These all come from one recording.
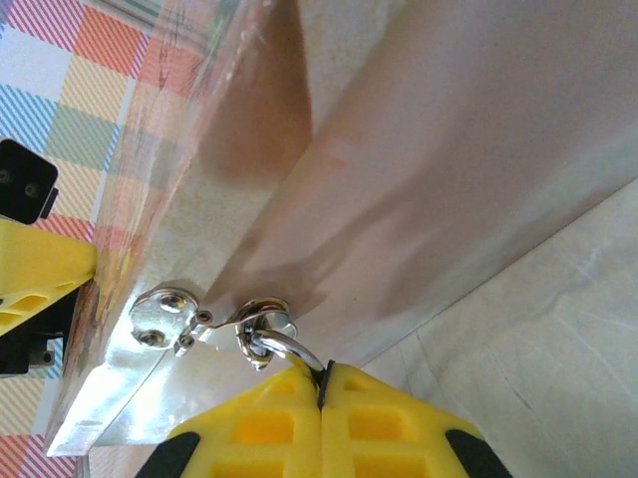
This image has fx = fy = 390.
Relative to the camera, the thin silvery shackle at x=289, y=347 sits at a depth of 3 inches.
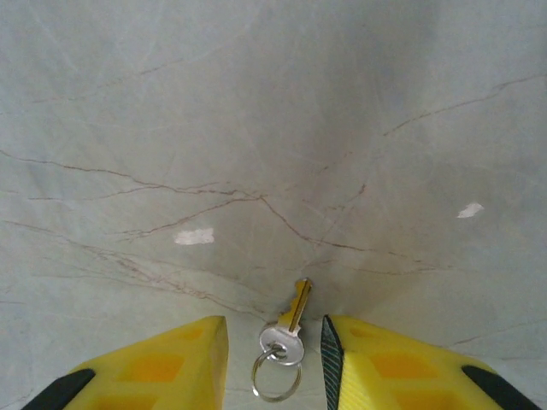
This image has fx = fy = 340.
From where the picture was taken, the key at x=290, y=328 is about 4 inches away.
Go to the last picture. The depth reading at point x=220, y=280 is 4 inches.
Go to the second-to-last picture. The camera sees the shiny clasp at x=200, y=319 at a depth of 4 inches.
